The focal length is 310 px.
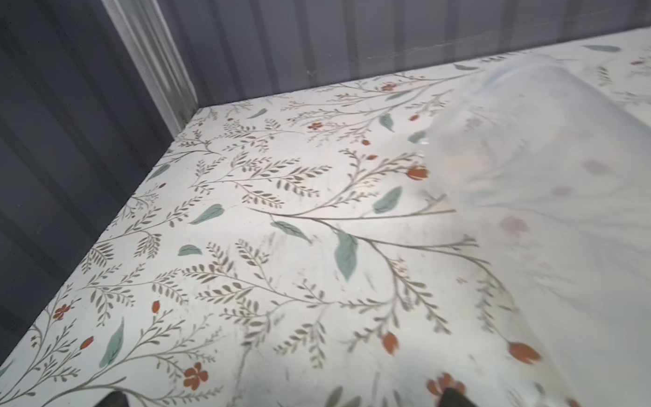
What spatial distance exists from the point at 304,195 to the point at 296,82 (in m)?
0.251

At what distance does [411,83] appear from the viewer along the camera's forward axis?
35.7 centimetres

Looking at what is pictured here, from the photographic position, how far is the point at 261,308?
0.186 m

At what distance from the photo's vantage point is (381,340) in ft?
0.535

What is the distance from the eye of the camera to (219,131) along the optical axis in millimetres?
370

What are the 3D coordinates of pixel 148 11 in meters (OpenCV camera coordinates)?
(-0.238, -0.239, 0.403)

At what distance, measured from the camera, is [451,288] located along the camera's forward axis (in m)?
0.179

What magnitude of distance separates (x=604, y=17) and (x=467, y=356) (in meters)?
0.399

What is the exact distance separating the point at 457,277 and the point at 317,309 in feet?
0.259

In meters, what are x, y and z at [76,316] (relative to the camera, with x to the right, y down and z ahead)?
(-0.185, 0.078, 0.201)

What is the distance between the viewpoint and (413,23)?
40.1 cm

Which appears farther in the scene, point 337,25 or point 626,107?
point 337,25

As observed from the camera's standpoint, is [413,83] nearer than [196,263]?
No

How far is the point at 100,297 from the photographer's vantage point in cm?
21.1

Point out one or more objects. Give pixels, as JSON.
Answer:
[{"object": "clear jar", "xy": [584, 238]}]

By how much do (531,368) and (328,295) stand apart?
0.097m

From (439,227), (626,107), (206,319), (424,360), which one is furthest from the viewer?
(626,107)

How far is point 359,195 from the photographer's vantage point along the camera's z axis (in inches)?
9.65
